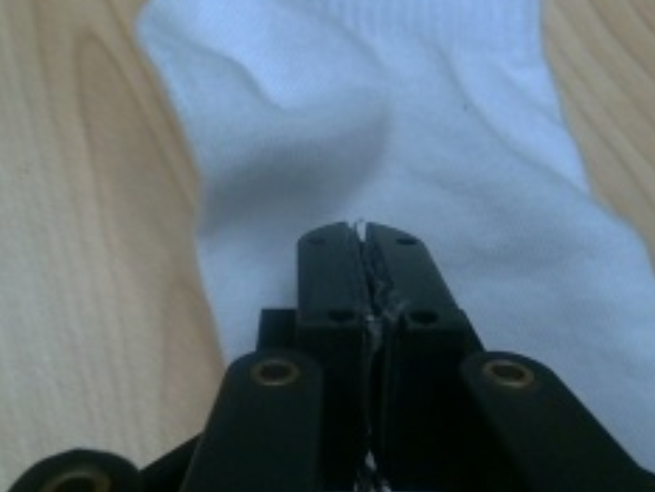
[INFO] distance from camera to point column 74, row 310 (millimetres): 109
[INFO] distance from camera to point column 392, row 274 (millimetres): 88
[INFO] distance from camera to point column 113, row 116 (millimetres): 122
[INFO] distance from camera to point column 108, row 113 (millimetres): 122
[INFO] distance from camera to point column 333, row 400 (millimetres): 78
